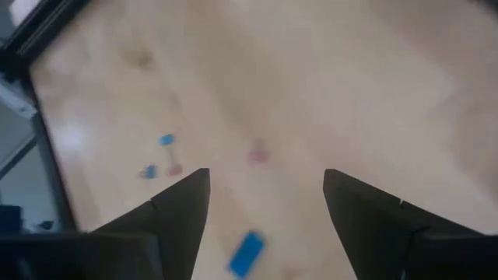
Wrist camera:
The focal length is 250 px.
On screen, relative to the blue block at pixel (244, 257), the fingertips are higher.
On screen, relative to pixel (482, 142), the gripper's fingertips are lower.
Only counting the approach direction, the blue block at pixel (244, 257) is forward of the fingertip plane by 4.1 inches.
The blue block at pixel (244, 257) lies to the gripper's left.
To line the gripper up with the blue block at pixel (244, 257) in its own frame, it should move 0.6 inches to the left and 5.8 inches down.
